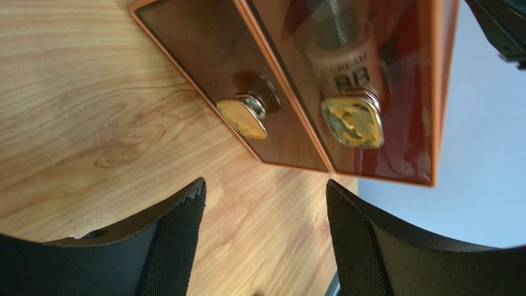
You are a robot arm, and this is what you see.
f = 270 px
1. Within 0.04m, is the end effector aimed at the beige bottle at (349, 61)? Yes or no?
no
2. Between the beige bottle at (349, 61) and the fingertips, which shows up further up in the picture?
the beige bottle at (349, 61)
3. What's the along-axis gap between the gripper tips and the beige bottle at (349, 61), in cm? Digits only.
2.4
